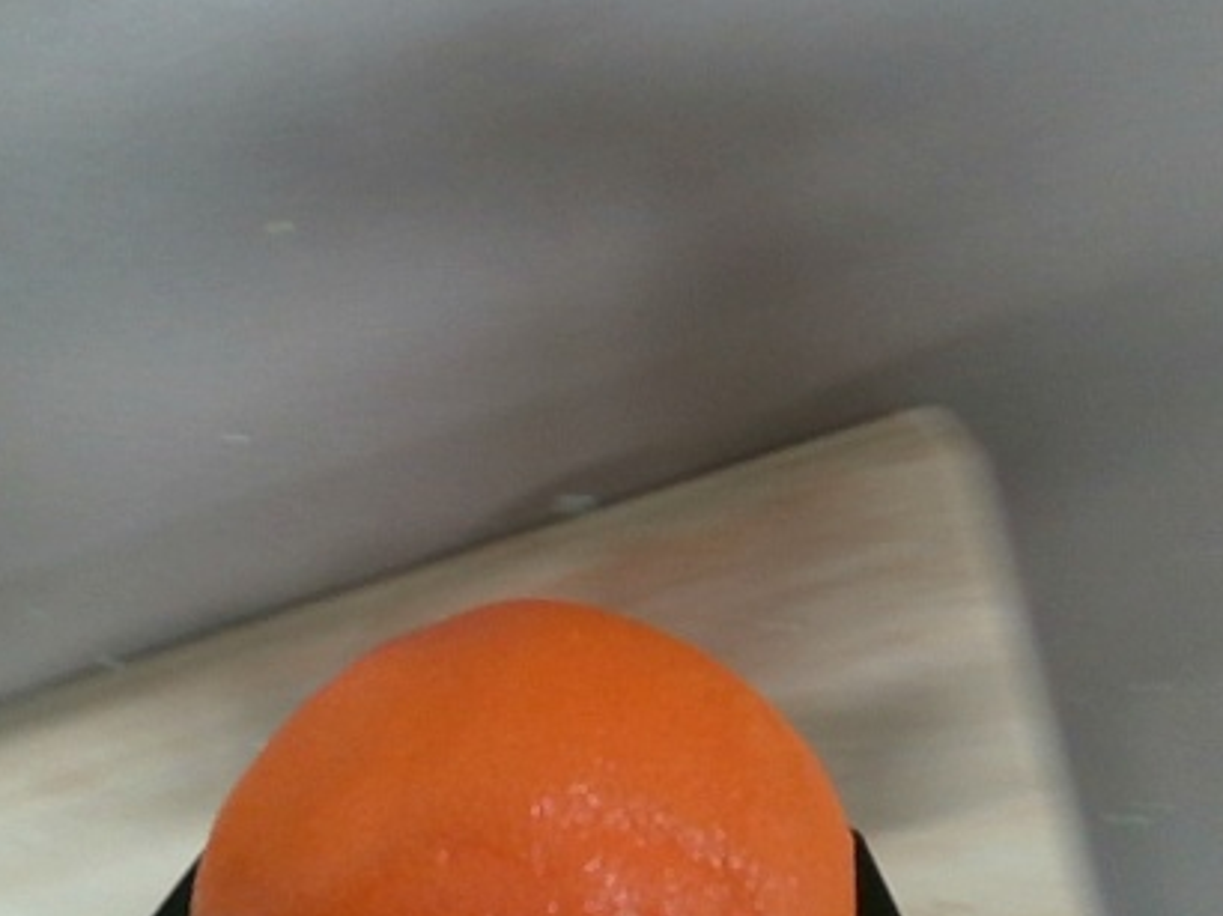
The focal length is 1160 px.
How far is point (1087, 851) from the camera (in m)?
0.213
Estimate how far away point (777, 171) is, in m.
0.167
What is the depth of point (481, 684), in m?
0.115
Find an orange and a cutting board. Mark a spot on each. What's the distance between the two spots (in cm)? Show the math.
Orange: pixel (526, 887), depth ≈ 10.3 cm
Cutting board: pixel (1, 842), depth ≈ 18.8 cm
Gap across the image ≈ 9.6 cm
Depth gap = 18.8 - 10.3 = 8.5 cm
Straight-line distance = √(gap across the image² + depth gap²) = √(9.6² + 8.5²) = 12.8 cm
